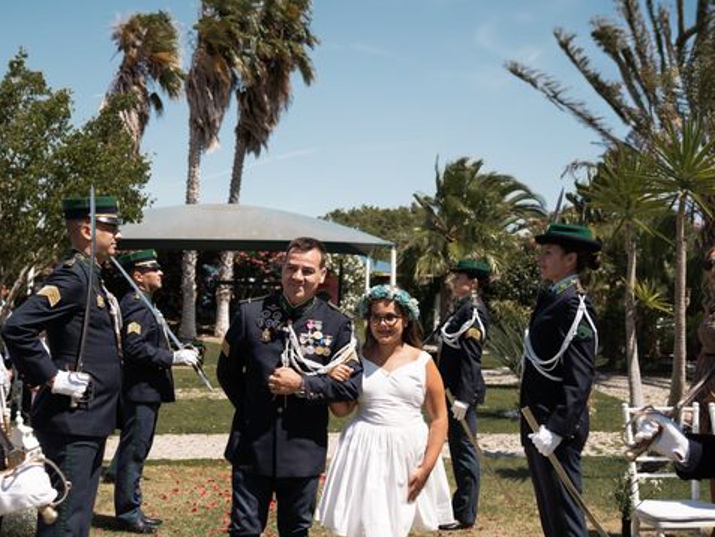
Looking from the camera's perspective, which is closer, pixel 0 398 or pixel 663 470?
pixel 0 398

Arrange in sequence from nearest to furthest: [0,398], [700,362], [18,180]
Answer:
[0,398], [700,362], [18,180]

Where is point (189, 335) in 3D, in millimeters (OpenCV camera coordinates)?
(-5343, 2119, 26477)

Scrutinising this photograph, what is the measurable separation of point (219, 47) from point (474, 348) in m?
20.8

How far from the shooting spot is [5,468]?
2.68 m

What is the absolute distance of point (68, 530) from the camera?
14.2 feet

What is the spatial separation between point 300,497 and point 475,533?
3.16 m

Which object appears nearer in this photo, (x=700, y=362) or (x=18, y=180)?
(x=700, y=362)

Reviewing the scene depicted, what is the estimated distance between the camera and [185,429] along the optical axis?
38.7 feet

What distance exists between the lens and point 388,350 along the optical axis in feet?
15.9

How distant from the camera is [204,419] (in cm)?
1269

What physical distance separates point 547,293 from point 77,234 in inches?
114

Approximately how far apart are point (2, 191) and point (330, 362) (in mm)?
13639

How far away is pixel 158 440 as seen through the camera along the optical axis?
10892 mm

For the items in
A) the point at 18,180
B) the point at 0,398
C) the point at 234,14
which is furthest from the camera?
the point at 234,14

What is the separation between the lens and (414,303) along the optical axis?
4806 mm

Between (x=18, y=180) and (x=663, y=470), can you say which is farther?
(x=18, y=180)

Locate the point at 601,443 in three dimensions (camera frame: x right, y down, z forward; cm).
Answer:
(328, 234, 1138)

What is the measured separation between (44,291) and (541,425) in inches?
118

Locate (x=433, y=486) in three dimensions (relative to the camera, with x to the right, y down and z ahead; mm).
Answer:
(444, 1267, 4911)

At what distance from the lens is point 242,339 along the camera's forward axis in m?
4.42

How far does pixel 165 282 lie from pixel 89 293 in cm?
2652

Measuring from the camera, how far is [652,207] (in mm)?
9440
